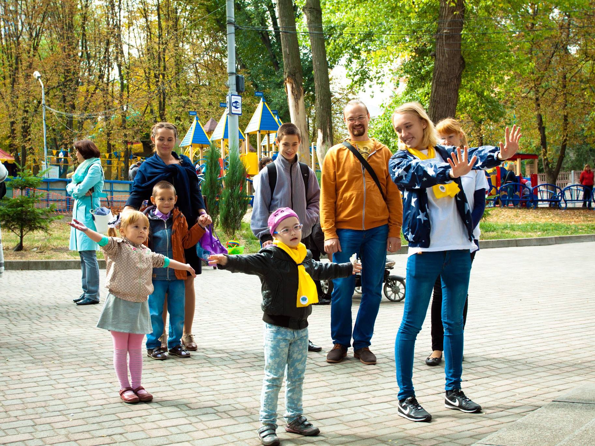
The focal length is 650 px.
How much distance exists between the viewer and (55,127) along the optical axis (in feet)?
129

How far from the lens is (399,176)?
4077 millimetres

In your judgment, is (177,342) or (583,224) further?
(583,224)

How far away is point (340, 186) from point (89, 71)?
36859mm

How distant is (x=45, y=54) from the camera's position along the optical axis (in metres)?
43.2

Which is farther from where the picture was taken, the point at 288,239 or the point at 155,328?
the point at 155,328

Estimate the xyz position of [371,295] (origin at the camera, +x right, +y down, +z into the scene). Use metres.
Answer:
(0.62, 0.61, 5.53)

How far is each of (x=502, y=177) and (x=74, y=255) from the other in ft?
74.3

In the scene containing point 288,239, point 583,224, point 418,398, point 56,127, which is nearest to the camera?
point 288,239

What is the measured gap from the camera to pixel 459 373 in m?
4.23

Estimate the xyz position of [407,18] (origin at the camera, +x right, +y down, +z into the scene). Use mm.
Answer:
(4646, -8621, 27547)

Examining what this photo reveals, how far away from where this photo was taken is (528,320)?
7308 mm

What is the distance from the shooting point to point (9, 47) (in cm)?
3820

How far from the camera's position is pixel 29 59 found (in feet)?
124

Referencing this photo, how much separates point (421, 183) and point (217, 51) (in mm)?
39584

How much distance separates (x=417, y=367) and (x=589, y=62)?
30.6 m

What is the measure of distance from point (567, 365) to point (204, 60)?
38.3m

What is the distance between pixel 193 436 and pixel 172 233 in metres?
2.24

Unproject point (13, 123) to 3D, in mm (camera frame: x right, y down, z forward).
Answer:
(-17158, -6006, 39135)

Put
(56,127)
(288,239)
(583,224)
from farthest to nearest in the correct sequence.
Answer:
(56,127) > (583,224) > (288,239)

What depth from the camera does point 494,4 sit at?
25.8m

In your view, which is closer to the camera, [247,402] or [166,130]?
[247,402]

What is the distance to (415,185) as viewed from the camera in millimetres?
3995
